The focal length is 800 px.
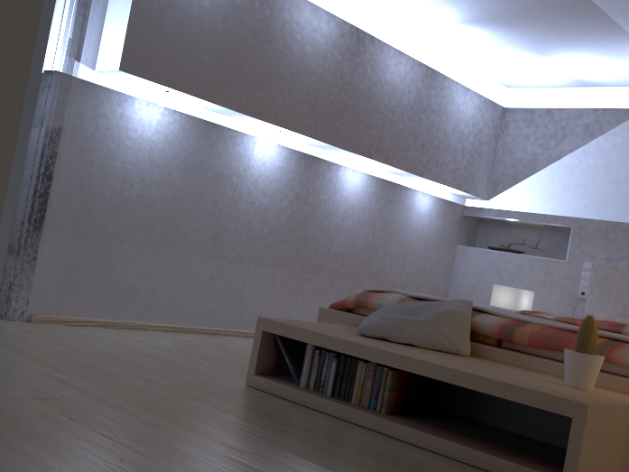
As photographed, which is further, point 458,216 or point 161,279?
point 458,216

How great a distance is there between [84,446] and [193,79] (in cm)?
278

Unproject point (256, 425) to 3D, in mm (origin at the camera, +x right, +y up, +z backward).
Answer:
(-198, -649, -2737)

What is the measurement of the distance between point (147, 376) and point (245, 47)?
2.27 m

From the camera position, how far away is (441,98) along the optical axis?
248 inches

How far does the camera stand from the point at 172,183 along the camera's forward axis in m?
4.74

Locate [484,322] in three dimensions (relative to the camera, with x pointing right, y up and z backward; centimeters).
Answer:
(76, -39, -359)

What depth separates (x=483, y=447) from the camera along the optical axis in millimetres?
2804

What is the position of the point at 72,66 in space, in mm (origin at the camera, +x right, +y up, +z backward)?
(-1263, 886, -4164)

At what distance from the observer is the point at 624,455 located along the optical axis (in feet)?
9.11

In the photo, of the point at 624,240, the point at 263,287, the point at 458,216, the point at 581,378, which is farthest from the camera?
the point at 458,216

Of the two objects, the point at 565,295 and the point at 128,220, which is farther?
the point at 565,295

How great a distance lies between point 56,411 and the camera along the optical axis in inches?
94.9

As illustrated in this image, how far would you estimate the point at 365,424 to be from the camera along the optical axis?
3.04 metres

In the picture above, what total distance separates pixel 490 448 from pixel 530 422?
0.46 m

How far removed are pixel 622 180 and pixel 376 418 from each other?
4063 mm

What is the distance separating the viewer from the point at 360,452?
2623 millimetres

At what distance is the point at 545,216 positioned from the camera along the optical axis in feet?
21.8

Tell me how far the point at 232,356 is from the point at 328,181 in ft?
6.18

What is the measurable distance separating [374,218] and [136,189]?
7.32 ft

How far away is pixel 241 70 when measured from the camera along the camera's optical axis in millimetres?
4743

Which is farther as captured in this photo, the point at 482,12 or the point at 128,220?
the point at 482,12

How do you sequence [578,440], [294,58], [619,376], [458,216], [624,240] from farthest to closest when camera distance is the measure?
[458,216]
[624,240]
[294,58]
[619,376]
[578,440]
